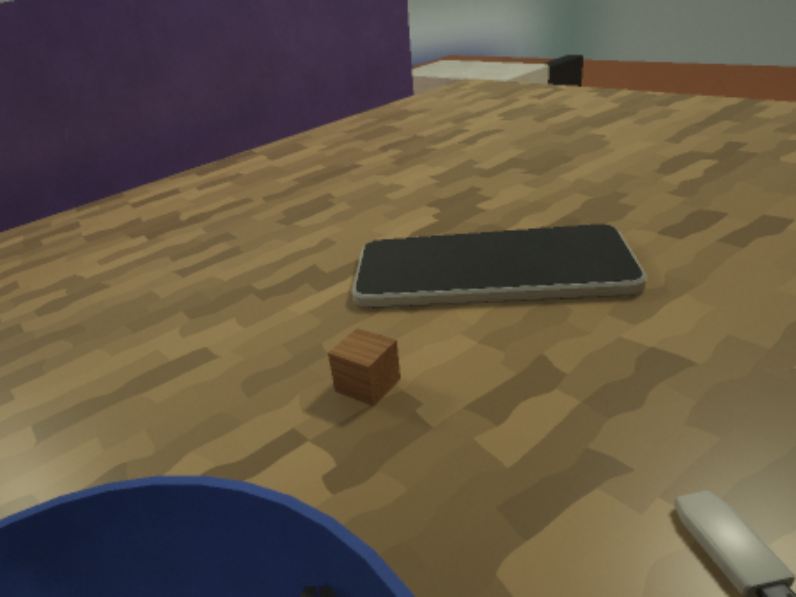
Estimate the left/right move needed to align the gripper with the plug. In millimetres, please. Answer in a sentence.
Answer:
The off-center distance of the plug from the gripper centerline is 115 mm to the right.
From the fingertips, how would one move along the gripper's axes to arrive at the block in millimetres? Answer in a sentence.
Answer:
Using the gripper's own axes, the move from the fingertips to the block is 19 mm to the right, 35 mm up and 98 mm forward.
how far to point (328, 236) from the fingertips
In millimetres, please. Answer in a sentence.
Answer:
Point (328, 236) lies roughly 282 mm from the fingertips.
distance left right from fingers to the phone in millimetres? Answer in a sentence.
Answer:
Lining my fingers up with the phone takes a sideways move of 95 mm to the right.
How distant is point (112, 472) from the gripper fingertips in millimetres? Answer in a sentence.
Answer:
The Euclidean distance from the gripper fingertips to point (112, 472) is 125 mm.
How far apart are the fingertips and point (41, 500) in millimetres? Answer in a sentence.
Answer:
The straight-line distance between the gripper tips and point (41, 500) is 138 mm.
What's the camera depth reading for the phone in millimetres? Answer in a sentence.
Answer:
The estimated depth of the phone from the camera is 304 mm.
Along the line the hand is pointing, how far ahead of the fingertips does the plug lie in millimetres? Answer in a sentence.
Answer:
The approach depth from the fingertips to the plug is about 20 mm.
